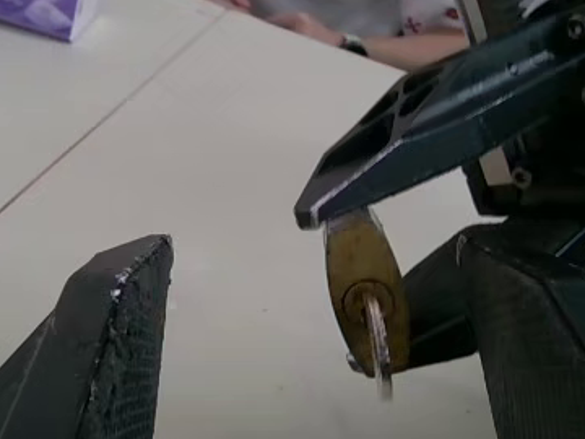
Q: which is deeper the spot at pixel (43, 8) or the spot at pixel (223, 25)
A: The spot at pixel (223, 25)
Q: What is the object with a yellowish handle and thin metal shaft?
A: It looks like a screwdriver.
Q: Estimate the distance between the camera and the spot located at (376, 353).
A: About 4.3 inches
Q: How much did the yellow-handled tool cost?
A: I can't tell its price from the photo.
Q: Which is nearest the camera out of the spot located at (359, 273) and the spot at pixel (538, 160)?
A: The spot located at (359, 273)
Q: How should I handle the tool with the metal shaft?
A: Grip it firmly by the handle and keep the metal tip pointed away from people.
